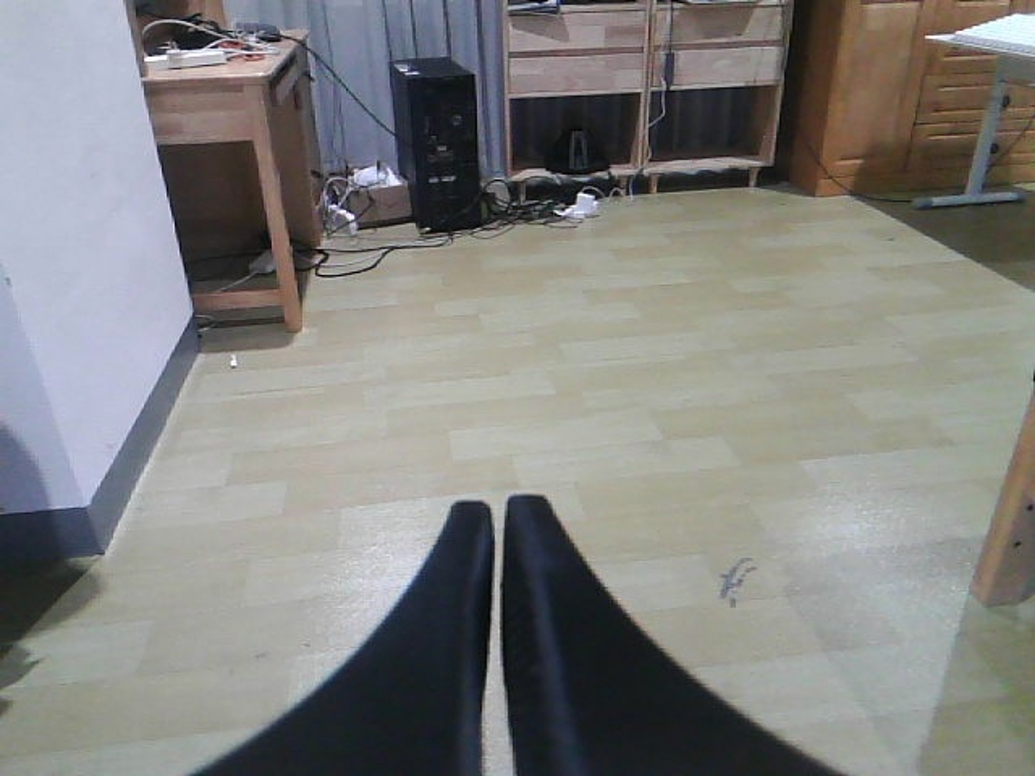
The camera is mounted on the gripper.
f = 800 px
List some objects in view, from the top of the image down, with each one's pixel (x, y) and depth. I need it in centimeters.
- gray curtain: [359, 39], 340.4 cm
- white power strip: [202, 57], 213.9 cm
- wooden cabinet: [662, 88], 331.7 cm
- black computer tower: [435, 101], 291.0 cm
- wooden desk: [266, 104], 209.3 cm
- wooden cabinet: [875, 105], 327.1 cm
- black bag: [574, 152], 342.0 cm
- brown cardboard box: [380, 206], 319.9 cm
- white power adapter: [584, 206], 328.0 cm
- white power adapter: [340, 219], 315.4 cm
- white power adapter: [264, 264], 280.6 cm

